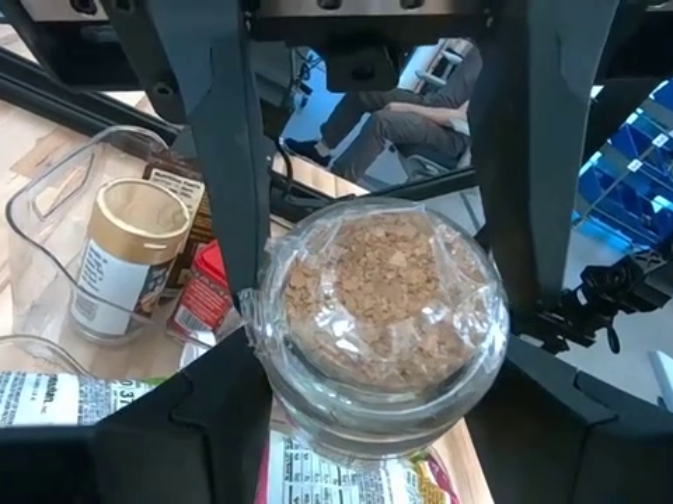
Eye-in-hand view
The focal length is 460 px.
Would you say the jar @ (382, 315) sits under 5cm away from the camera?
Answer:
no
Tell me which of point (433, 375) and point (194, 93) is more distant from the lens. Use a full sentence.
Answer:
Comparing how far point (433, 375) and point (194, 93) are from the camera, the farther is point (194, 93).
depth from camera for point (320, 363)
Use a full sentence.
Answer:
The camera sees point (320, 363) at a depth of 6.3cm.
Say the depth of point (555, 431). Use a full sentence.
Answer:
The depth at point (555, 431) is 6.3cm.
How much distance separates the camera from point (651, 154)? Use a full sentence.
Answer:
In this image, the depth of point (651, 154) is roughly 368.5cm.
